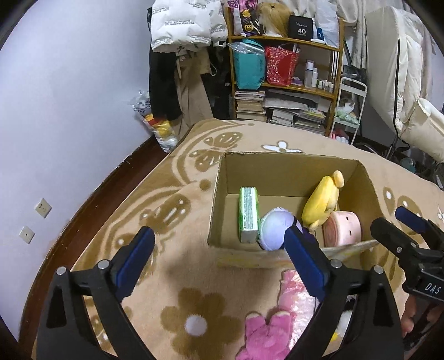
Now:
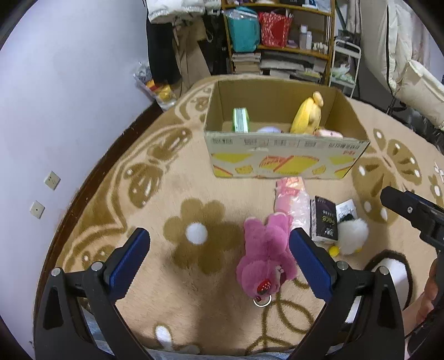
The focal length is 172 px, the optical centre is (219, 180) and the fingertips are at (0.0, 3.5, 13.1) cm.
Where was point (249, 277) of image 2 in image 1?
out of view
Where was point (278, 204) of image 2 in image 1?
[282, 300]
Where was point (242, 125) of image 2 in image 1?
[251, 214]
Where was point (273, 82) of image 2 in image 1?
[287, 156]
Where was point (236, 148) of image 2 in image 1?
[242, 256]
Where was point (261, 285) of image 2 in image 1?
out of view
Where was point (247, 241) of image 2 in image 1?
[248, 337]
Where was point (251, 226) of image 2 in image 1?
[252, 323]
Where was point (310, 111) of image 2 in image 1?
[329, 197]
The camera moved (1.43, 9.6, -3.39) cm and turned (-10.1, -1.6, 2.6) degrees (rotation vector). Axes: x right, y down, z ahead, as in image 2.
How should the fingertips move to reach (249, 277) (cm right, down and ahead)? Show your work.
Match in image 1: out of view, so can't triangulate
Depth ≈ 17.2 cm
Right of the camera ≈ 3.5 cm
Down from the camera ≈ 11.0 cm
Offset = (right, down, depth) − fingertips = (3.5, 11.0, 17.2) − (0.0, 3.5, 13.1) = (3.5, 7.5, 4.1) cm
Between the fingers? no
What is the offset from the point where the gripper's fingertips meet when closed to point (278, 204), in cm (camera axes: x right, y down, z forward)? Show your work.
Match in image 1: (282, 300)
Lens distortion: too large to triangulate
Depth ≈ 24.8 cm
Right of the camera ≈ 8.9 cm
Down from the camera ≈ 3.6 cm
Offset = (right, down, depth) − fingertips = (8.9, 3.6, 24.8) − (0.0, 3.5, 13.1) = (8.9, 0.1, 11.7) cm
Between the fingers? no
